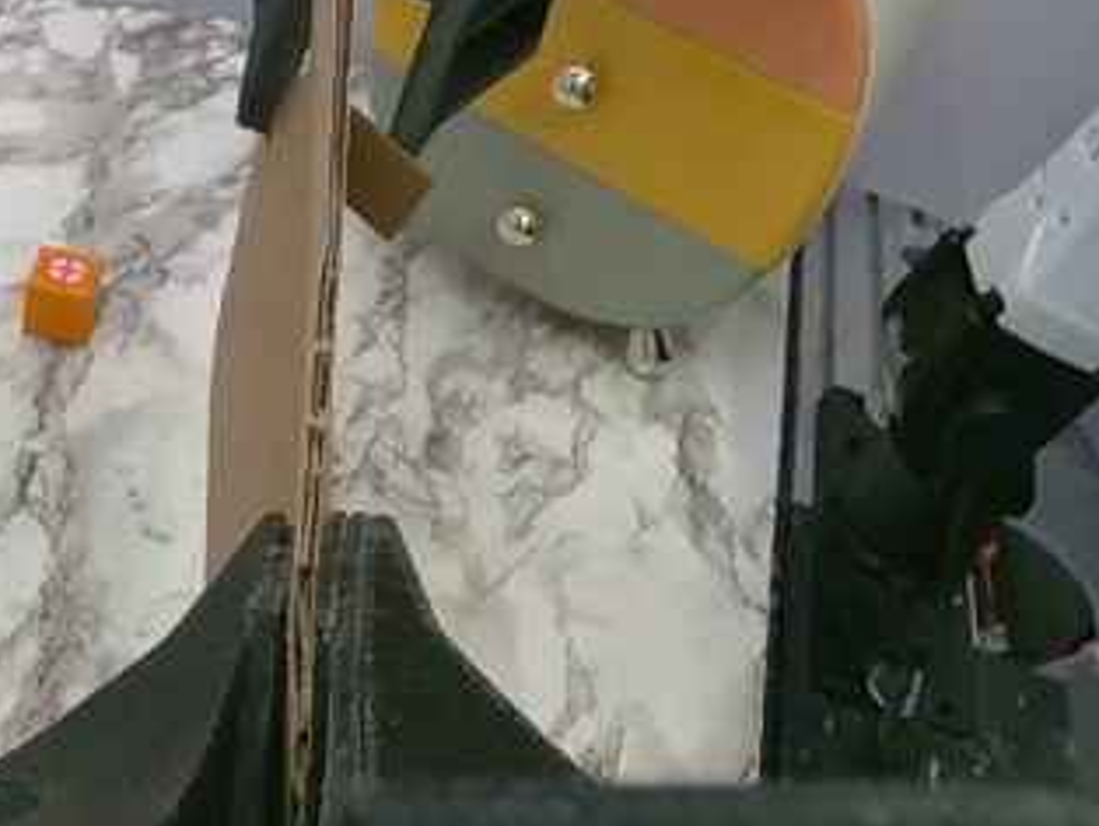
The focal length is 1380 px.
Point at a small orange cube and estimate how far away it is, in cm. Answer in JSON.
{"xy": [68, 278], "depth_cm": 58.6}
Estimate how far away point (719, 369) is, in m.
0.703
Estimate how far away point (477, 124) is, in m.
0.641
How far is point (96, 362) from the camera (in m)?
0.597
